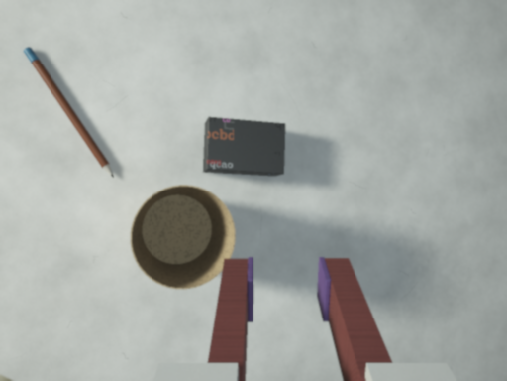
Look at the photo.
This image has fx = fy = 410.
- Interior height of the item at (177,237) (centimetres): 10.6
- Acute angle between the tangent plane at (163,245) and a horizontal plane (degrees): 0
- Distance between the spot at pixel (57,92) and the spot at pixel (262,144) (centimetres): 20.5
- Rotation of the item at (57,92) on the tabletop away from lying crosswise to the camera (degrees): 56
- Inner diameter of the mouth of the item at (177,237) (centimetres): 7.8
